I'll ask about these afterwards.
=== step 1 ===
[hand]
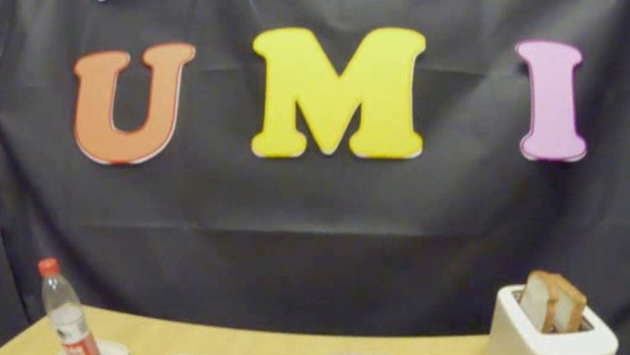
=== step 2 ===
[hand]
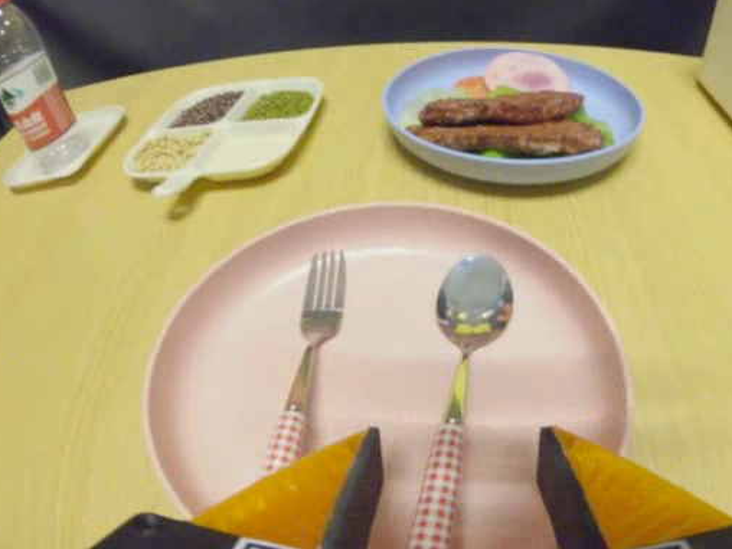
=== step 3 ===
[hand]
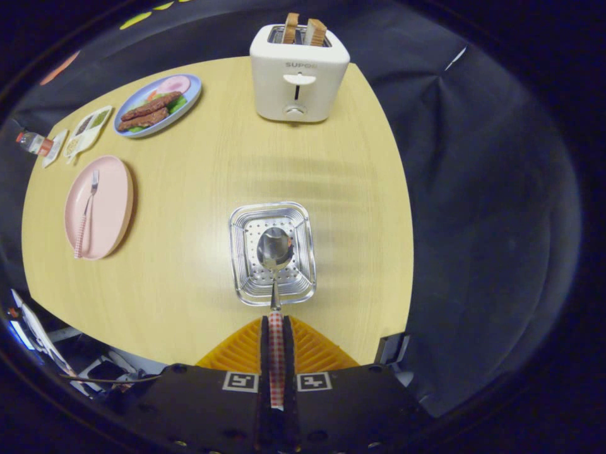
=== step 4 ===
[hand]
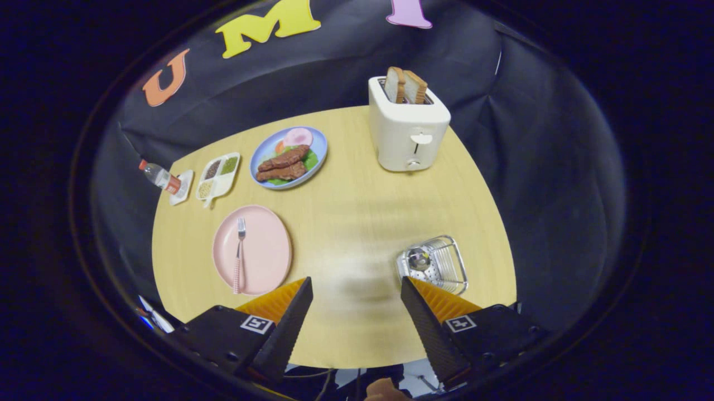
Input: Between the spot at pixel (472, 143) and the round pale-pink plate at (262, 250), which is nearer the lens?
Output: The round pale-pink plate at (262, 250).
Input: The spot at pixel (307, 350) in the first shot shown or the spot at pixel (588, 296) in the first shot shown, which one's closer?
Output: The spot at pixel (307, 350) in the first shot shown.
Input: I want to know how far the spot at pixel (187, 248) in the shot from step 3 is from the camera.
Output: 261 mm.
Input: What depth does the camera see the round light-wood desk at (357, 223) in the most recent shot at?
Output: 344 mm.
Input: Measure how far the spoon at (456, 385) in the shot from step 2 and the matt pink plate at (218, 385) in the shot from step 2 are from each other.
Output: 108 mm.
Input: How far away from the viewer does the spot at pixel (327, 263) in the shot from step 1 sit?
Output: 784 mm.
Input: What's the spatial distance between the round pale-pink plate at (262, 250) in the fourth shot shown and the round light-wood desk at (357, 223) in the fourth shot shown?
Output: 204 mm.
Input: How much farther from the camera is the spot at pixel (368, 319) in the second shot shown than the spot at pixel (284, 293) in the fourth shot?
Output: 119 mm.
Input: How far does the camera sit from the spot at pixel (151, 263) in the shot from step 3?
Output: 246 mm.
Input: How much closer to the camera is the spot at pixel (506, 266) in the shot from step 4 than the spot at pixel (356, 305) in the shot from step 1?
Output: 511 mm.
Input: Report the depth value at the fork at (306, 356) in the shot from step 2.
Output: 212 mm.
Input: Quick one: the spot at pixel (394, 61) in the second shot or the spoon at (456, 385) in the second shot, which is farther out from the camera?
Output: The spot at pixel (394, 61) in the second shot.
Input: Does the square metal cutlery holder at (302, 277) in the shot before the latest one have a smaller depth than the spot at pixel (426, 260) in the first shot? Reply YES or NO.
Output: YES.
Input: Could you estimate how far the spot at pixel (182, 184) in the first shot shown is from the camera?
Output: 804 mm.
